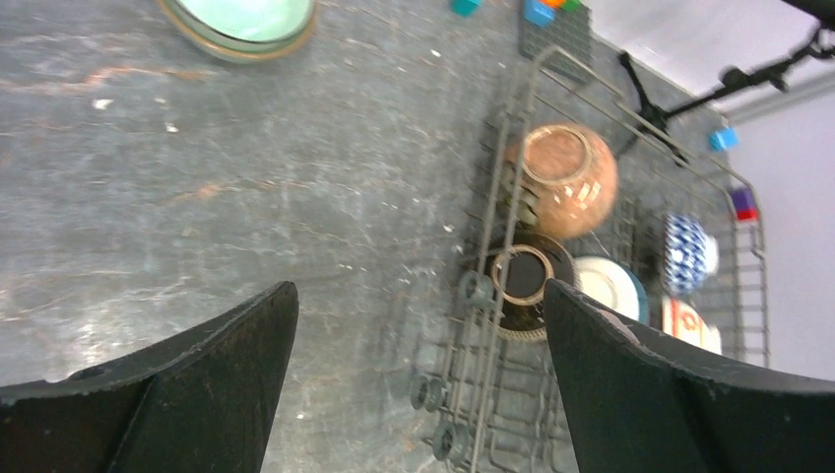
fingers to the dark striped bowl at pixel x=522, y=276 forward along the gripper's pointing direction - 13.3 cm
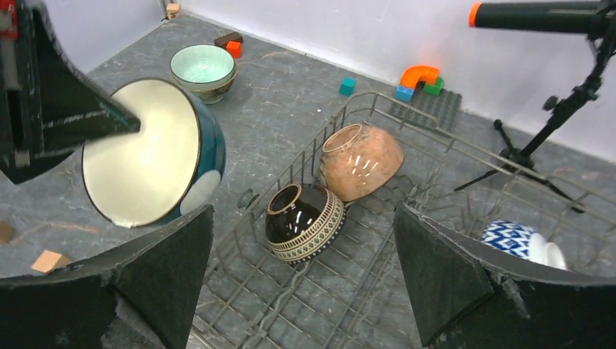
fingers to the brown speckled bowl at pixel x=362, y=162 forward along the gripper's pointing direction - 18.6 cm
